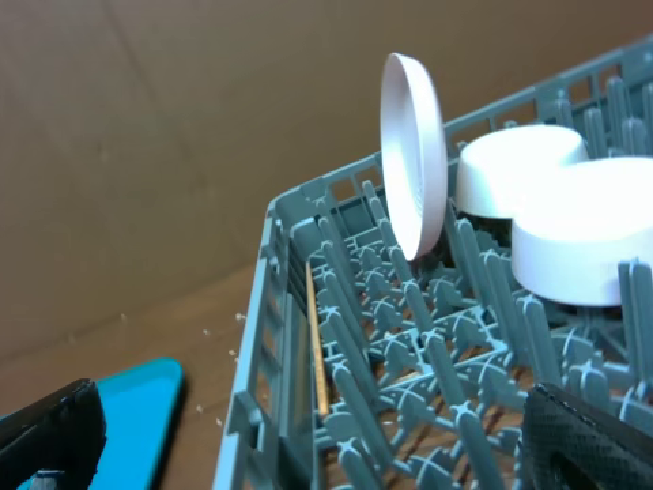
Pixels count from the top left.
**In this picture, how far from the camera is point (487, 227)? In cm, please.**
38.3 cm.

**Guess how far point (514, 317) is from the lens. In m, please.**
0.290 m.

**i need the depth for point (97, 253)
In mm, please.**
631 mm.

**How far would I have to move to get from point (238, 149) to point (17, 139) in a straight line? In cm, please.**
28.8 cm.

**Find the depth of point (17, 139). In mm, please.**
557 mm.

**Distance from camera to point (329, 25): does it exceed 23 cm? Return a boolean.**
True

